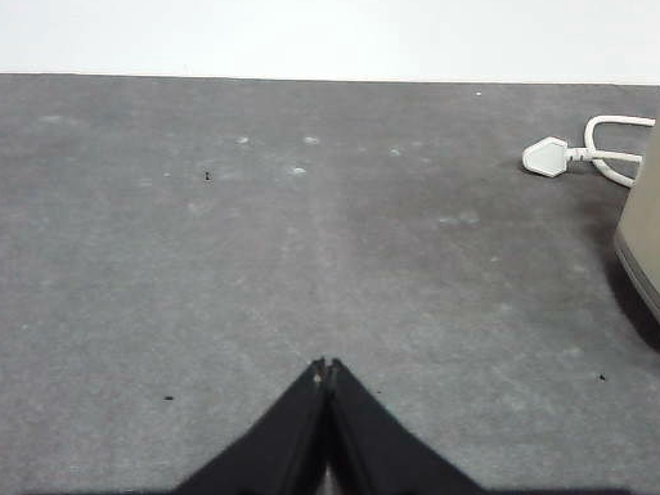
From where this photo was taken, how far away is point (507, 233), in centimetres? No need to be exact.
approx. 43 centimetres
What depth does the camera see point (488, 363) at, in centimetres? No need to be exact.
approx. 31 centimetres
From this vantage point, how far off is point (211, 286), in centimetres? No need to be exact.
approx. 35 centimetres
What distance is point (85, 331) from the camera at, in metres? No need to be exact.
approx. 0.31 metres
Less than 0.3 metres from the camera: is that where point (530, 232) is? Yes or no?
no
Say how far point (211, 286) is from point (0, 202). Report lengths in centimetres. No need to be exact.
approx. 19 centimetres
